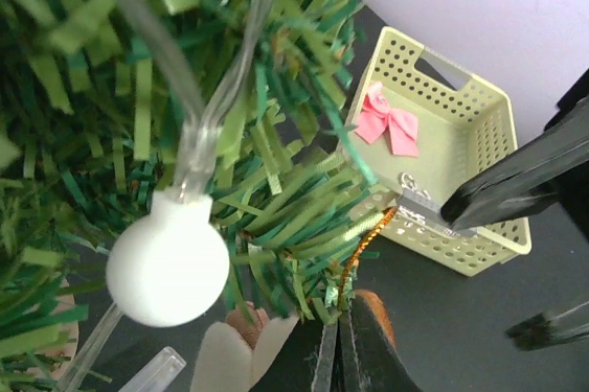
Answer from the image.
Input: Which way in the image would the pink felt bow need to slide to cover the white bead near (168, 266), right or left?
Output: Left.
Input: Would you be wrong to say the white bead near (168, 266) is in neither the centre nor the left of the picture?
Output: Yes.
Input: Reading the image from its top edge downward, does the pink felt bow come before the white bead near (168, 266)?
Output: Yes.
Input: Dragging both straight at the camera, does the white bead near (168, 266) reach it before the pink felt bow?
Output: Yes.
